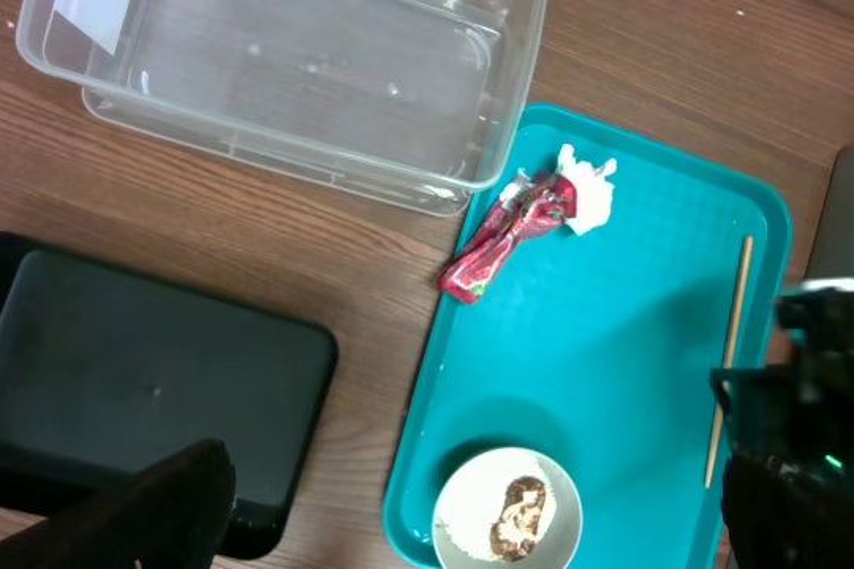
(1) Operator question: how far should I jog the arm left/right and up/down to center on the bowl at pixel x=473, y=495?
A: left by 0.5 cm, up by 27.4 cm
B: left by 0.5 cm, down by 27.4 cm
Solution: B: left by 0.5 cm, down by 27.4 cm
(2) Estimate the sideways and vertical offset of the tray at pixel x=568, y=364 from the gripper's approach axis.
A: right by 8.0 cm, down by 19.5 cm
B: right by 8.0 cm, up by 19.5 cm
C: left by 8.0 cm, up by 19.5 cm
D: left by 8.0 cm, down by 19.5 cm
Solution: A: right by 8.0 cm, down by 19.5 cm
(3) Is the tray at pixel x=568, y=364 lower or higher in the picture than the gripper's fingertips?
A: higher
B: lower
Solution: A: higher
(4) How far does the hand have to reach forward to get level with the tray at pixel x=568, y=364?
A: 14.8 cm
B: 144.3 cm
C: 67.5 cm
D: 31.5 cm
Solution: D: 31.5 cm
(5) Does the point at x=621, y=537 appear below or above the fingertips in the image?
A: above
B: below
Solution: B: below
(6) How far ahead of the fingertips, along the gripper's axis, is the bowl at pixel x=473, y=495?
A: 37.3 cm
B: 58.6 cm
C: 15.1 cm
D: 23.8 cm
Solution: D: 23.8 cm
